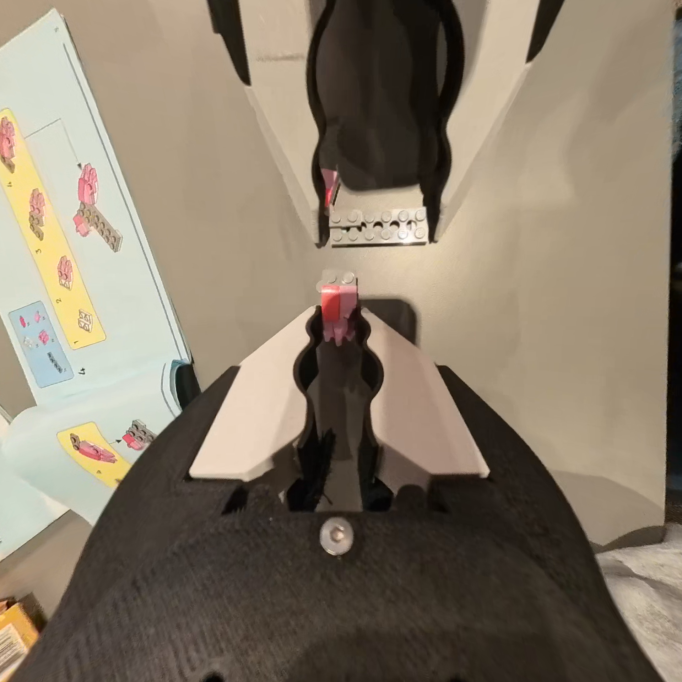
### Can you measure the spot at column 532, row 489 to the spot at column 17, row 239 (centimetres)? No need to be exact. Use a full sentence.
The 3D distance between the spot at column 532, row 489 and the spot at column 17, row 239 comes to 29 cm.

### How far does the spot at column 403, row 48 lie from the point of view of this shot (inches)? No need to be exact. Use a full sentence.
In this image, the depth of the spot at column 403, row 48 is roughly 5 in.

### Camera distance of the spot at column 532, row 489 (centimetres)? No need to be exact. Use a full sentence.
Seen from the camera, the spot at column 532, row 489 lies at a depth of 6 cm.

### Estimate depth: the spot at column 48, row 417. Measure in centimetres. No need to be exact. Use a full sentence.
The depth of the spot at column 48, row 417 is 17 cm.

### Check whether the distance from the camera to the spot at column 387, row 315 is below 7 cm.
Nope.

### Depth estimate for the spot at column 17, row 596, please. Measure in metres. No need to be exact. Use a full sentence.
The spot at column 17, row 596 appears at a camera distance of 0.25 m.

